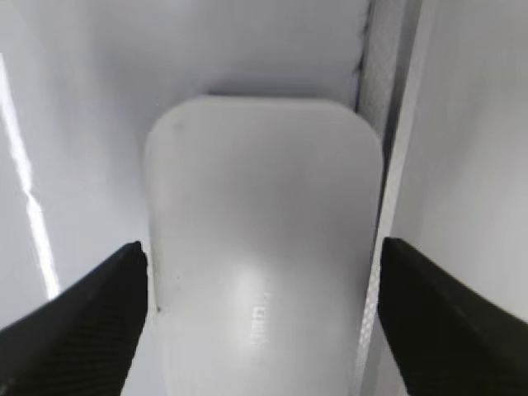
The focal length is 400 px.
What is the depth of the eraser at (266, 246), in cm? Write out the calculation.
Physical size ≈ 6.5 cm
Edge pixels: (151, 246), (371, 246)
Size in pixels = 371 − 151 = 220 px
Distance = focal length × physical size / size in pixels = 400 × 6.5 / 220 = 11.8 cm
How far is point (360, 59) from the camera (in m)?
0.123
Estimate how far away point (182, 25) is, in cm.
12.2
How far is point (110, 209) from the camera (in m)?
0.150
